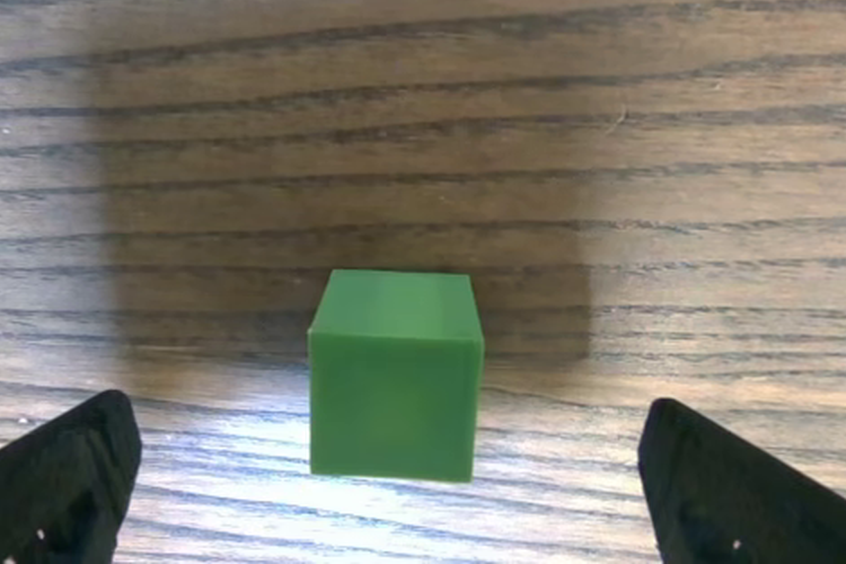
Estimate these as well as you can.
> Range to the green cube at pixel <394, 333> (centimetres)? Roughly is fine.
9
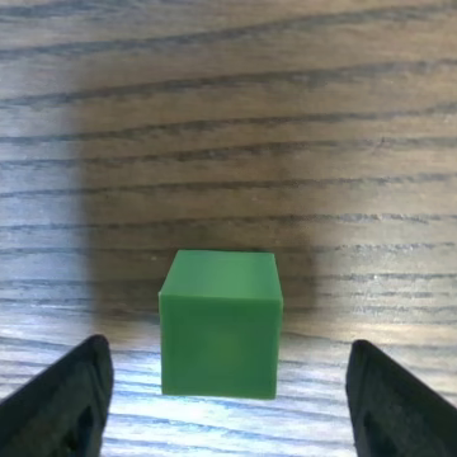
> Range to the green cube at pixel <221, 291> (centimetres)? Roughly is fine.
9
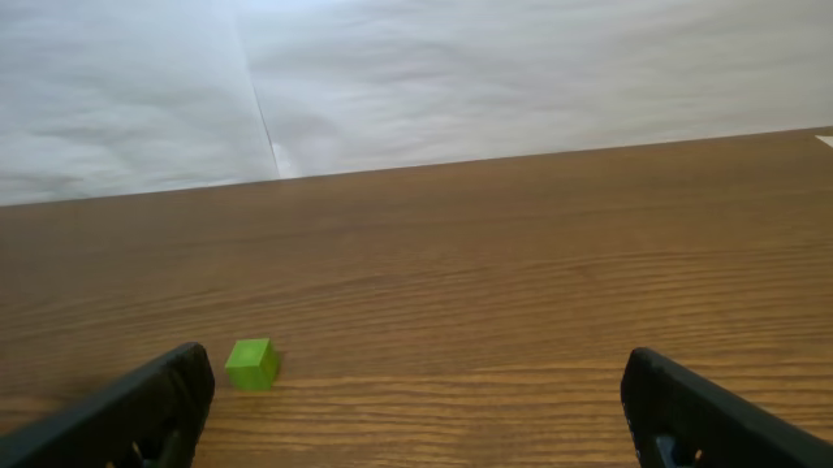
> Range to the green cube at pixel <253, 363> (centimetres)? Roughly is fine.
31
